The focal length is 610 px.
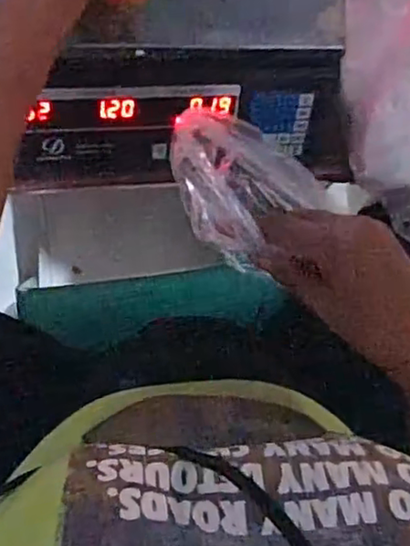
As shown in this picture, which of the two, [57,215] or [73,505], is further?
[57,215]

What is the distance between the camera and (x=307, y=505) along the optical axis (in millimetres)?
281

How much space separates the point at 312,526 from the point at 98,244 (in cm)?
78.5

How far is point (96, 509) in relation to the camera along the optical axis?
0.849ft

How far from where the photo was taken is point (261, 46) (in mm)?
527

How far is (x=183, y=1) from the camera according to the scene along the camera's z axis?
51.3 cm

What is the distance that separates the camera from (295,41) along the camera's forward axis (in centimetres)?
52.4

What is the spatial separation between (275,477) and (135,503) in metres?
0.070

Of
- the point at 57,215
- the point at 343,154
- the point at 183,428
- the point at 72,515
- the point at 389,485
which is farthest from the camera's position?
the point at 57,215

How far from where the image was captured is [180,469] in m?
0.291

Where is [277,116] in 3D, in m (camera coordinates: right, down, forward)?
(0.066, -0.143, 0.577)

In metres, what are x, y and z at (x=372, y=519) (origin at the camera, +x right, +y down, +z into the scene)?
(0.074, 0.111, 0.273)

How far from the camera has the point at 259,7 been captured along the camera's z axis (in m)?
0.521

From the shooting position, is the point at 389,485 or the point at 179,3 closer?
the point at 389,485

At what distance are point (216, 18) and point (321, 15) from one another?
0.086m

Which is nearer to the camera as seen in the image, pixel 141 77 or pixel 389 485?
pixel 389 485

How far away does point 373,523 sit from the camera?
0.890 ft

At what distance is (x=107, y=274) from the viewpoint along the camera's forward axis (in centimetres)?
101.3

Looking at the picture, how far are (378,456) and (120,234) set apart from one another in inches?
29.61

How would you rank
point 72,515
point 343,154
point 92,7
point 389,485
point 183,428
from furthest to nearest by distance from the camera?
point 343,154 → point 92,7 → point 183,428 → point 389,485 → point 72,515

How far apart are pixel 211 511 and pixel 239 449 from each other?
38 mm

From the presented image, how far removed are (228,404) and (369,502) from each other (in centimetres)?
15.3

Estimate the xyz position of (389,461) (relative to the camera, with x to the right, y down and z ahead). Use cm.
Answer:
(9.1, 9.4, 30.3)
